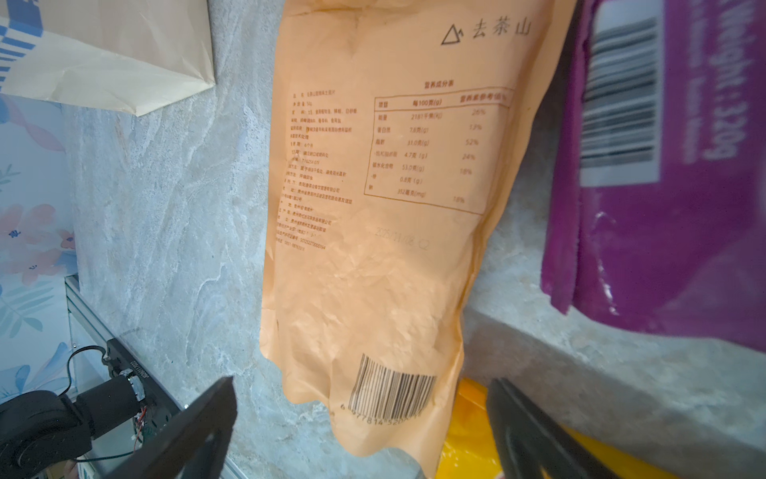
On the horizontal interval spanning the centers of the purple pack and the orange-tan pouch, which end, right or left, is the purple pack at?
right
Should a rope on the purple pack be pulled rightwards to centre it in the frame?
no
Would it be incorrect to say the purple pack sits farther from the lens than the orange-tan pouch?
yes
